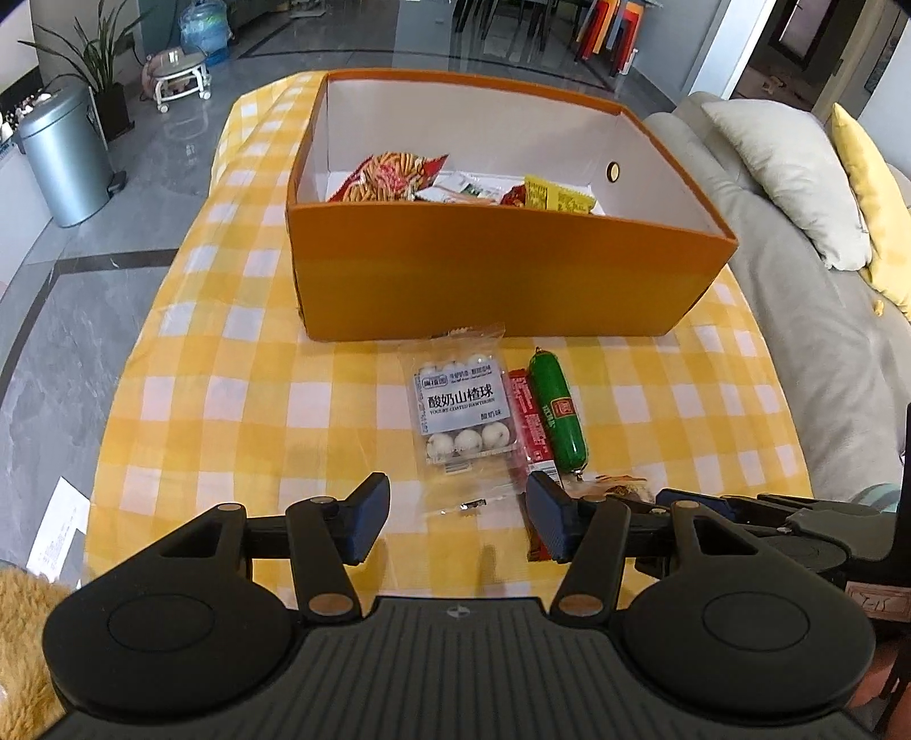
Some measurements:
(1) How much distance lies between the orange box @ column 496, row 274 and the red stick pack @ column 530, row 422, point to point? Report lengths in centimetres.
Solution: 9.3 centimetres
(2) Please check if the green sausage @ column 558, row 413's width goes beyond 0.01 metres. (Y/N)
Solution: Y
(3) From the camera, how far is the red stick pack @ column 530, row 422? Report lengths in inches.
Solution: 10.3 inches
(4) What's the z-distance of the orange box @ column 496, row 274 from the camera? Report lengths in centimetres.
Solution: 24.6 centimetres
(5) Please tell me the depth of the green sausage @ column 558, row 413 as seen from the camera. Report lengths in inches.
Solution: 10.3 inches
